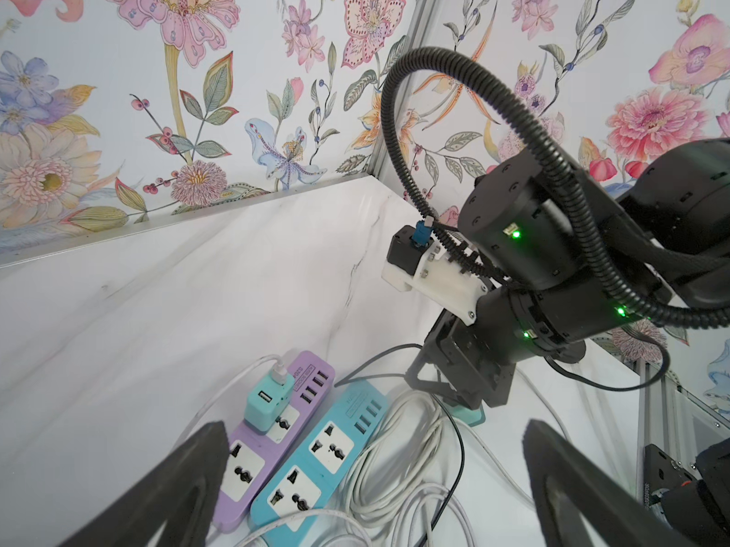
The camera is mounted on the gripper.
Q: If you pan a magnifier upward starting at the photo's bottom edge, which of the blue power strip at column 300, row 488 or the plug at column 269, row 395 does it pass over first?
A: the blue power strip
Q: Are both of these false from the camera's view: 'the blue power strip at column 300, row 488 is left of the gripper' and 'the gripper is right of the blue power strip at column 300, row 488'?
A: no
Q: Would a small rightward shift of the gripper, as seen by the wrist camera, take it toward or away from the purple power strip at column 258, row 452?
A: away from
